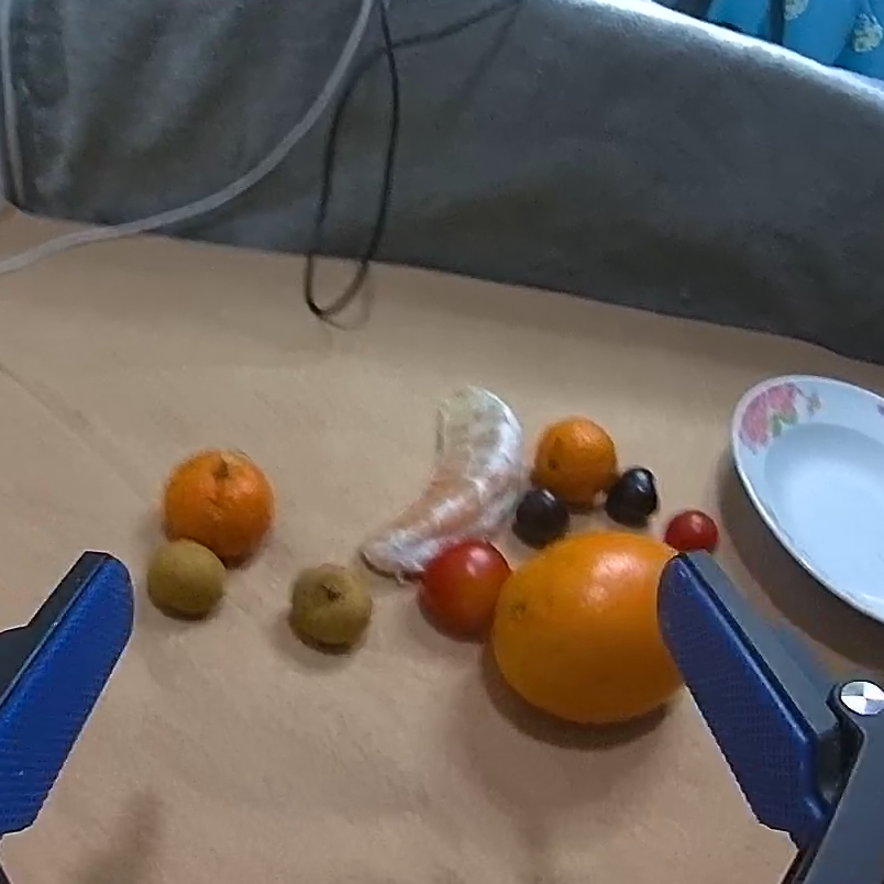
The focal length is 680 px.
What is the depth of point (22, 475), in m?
0.249
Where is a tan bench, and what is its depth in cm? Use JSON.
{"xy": [298, 822], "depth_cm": 16.2}
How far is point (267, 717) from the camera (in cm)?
18.9
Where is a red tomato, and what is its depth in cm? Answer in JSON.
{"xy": [462, 584], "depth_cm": 22.1}
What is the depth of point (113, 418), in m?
0.284
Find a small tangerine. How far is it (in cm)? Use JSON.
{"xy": [575, 459], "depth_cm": 27.3}
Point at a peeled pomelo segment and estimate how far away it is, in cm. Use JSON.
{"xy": [465, 488], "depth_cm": 25.7}
